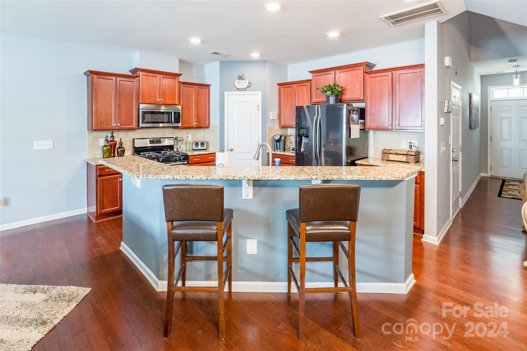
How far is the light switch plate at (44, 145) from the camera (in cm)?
350.0
